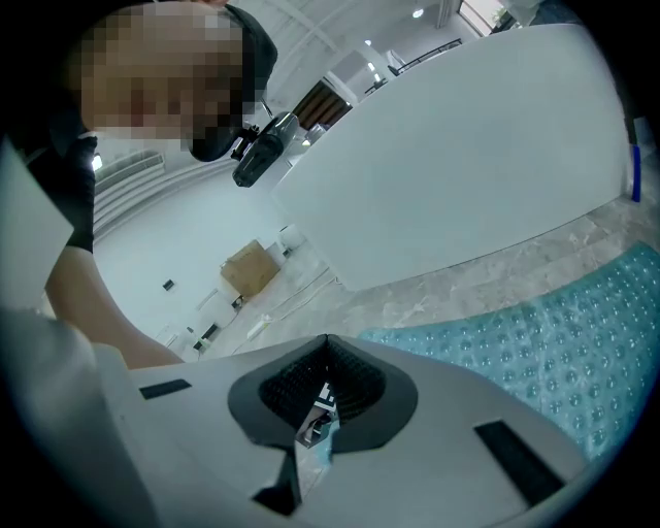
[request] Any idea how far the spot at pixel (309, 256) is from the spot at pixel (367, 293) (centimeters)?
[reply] roughly 135.5 cm
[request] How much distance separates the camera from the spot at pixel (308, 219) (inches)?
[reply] roughly 23.0 in
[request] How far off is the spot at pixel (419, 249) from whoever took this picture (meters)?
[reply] roughly 0.477 m
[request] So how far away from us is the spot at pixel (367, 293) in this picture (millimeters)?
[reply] roughly 655 mm
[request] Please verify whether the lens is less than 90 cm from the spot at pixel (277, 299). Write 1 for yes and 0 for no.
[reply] 0
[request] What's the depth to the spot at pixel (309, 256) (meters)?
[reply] roughly 1.928 m
